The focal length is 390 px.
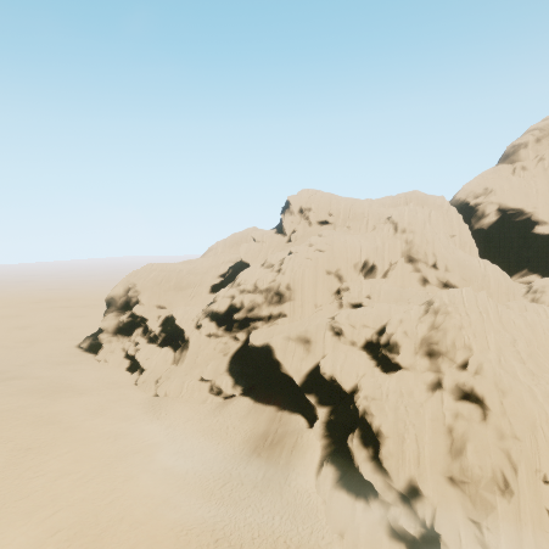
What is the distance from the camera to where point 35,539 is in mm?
18682

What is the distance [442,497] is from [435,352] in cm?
1135

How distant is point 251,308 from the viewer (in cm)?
4843

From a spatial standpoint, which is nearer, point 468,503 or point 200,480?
point 468,503

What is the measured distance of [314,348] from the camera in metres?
38.3

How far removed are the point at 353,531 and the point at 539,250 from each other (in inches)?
2256

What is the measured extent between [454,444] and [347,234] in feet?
111

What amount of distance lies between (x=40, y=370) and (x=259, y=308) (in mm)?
34379

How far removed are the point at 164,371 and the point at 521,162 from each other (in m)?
67.4

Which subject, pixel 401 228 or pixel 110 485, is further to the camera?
pixel 401 228

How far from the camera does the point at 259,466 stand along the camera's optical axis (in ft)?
95.8

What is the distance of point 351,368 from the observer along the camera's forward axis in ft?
110

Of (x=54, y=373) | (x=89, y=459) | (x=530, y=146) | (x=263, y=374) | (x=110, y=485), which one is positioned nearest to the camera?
(x=110, y=485)

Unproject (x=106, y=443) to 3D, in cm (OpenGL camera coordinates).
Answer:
(-1368, -1380, -2995)

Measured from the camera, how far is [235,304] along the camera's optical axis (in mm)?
49696

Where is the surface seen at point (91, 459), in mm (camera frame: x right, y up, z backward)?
(-13554, -13753, -27172)

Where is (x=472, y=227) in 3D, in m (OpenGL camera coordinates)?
(31.81, 7.39, -66.23)

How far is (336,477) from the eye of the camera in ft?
86.0

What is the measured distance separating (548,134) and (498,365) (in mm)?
61337

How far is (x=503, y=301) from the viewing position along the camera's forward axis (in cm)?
4802

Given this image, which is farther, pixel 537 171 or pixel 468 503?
pixel 537 171

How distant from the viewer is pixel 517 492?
19.8 m

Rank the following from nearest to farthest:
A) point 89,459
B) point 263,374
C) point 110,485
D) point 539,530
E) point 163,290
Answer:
point 539,530
point 110,485
point 89,459
point 263,374
point 163,290
